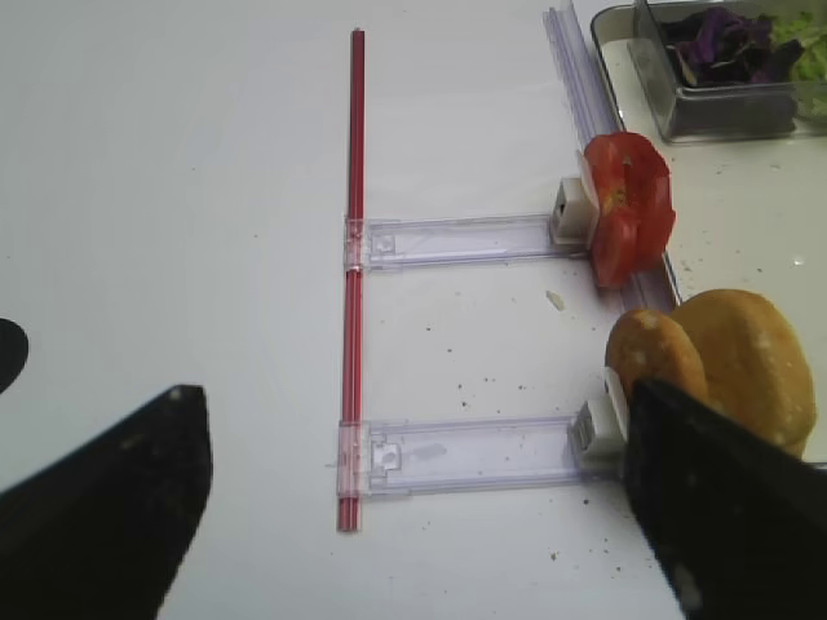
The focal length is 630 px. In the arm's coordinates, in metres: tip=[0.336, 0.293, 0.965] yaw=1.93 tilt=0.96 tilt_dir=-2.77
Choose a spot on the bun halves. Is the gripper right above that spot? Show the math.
Bun halves: at (724, 363)
Spot straight below the gripper: (419, 589)
Gap right in the image ≈ 0.125 m
Gap up in the image ≈ 0.071 m
Image right, in the arm's axes = (cos(yaw), sin(yaw)) = (cos(1.93), sin(1.93)) = (-0.352, 0.936)
Image up, in the arm's axes = (-sin(yaw), cos(yaw)) = (-0.936, -0.352)
Move = gap right × image right + gap up × image up = 0.125 × (-0.352, 0.936) + 0.071 × (-0.936, -0.352) = (-0.110, 0.092) m
Target = tip + move = (0.336, 0.293) + (-0.110, 0.092) = (0.226, 0.385) m
Length of the move = √((-0.110)² + 0.092²) = 0.143 m
Lined up (within 0.02 m)? 0.143 ≥ 0.02, so no
